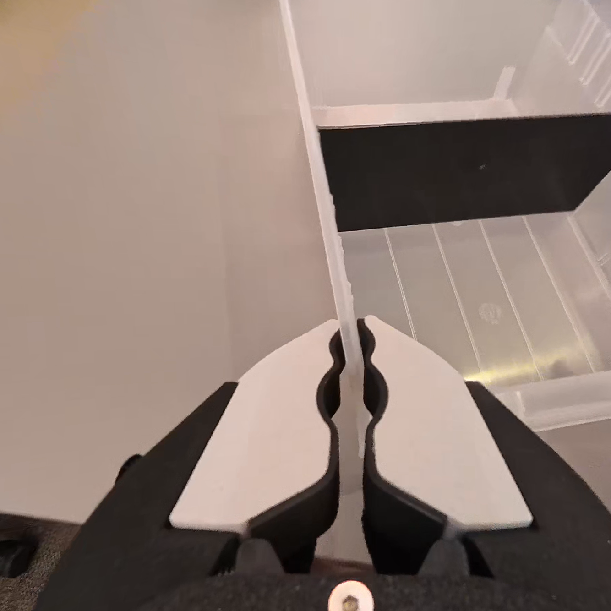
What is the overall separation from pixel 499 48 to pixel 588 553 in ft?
1.14

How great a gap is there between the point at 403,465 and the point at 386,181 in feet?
0.61

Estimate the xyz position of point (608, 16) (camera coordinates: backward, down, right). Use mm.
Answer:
(-227, -177, 191)

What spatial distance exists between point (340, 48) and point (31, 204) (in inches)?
9.31

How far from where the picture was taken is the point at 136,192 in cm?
28.6

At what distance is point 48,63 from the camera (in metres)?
0.37

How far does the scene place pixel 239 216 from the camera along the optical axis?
0.888ft

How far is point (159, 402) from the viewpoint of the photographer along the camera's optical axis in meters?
0.21

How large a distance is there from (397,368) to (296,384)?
0.089 ft

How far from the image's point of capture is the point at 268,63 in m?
0.36

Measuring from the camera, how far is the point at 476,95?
31.4 centimetres

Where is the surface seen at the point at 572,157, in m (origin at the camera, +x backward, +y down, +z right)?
(-0.211, -0.087, 0.162)

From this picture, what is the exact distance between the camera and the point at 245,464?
0.07 m

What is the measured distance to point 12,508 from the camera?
0.601ft
